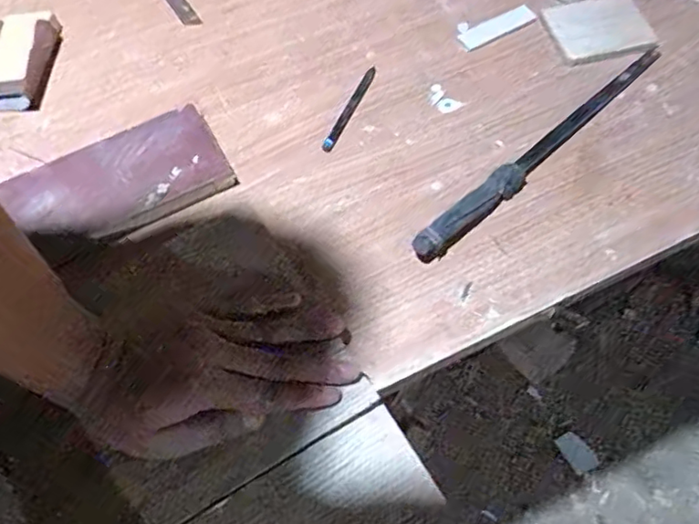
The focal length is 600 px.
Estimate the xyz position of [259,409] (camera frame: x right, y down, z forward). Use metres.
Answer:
(-0.056, 0.092, 0.373)

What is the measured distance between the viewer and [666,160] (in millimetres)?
489

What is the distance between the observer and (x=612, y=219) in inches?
18.21

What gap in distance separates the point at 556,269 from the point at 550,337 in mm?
819

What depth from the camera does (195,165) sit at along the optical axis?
0.488 m

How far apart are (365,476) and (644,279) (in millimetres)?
935

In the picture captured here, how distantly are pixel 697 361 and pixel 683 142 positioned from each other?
77.6 cm

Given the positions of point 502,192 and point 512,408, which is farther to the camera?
point 512,408

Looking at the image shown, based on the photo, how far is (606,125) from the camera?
0.512 meters

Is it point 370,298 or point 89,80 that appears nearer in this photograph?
point 370,298

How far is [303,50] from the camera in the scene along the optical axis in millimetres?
576

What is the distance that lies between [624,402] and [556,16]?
2.838 ft

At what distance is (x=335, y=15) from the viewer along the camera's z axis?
601mm

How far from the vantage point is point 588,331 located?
118.8 centimetres

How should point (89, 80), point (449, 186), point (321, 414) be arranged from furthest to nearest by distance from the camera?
point (89, 80) > point (449, 186) > point (321, 414)

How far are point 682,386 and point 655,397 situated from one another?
51mm

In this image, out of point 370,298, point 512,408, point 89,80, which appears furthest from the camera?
point 512,408

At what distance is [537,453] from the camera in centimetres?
112.2

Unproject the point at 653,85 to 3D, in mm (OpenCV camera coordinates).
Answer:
(272, -158, 536)

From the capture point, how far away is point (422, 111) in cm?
52.5

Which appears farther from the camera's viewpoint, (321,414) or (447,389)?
(447,389)

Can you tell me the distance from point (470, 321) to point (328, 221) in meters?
0.139

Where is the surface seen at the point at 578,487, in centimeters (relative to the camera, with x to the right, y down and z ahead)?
(39.8, 39.1, 104.1)
